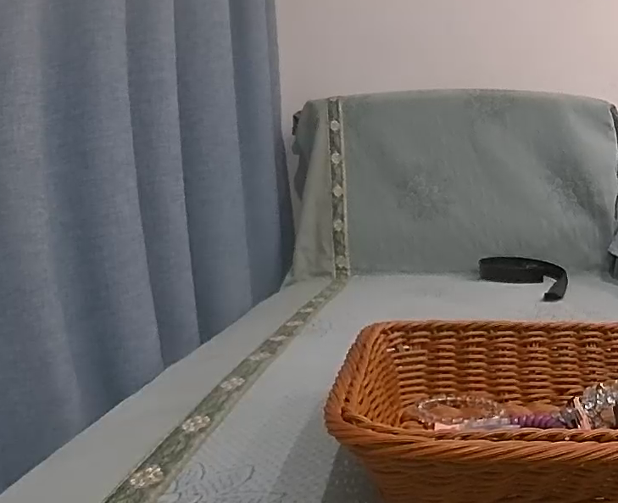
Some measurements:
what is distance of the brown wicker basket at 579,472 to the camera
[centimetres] Close to 19.3 centimeters.
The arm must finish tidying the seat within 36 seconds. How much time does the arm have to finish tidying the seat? The arm has 36 seconds to finish.
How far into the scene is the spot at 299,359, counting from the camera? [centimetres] About 54.4 centimeters.
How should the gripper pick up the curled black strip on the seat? Pinch it gently across its thin edge and lift slowly, without catching the cover beneath it.
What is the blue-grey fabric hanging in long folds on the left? A curtain
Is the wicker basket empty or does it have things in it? It has a few small things in it
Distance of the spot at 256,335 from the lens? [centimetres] About 69.8 centimeters from the camera.
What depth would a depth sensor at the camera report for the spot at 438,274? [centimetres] Roughly 112.0 centimeters from the viewpoint.
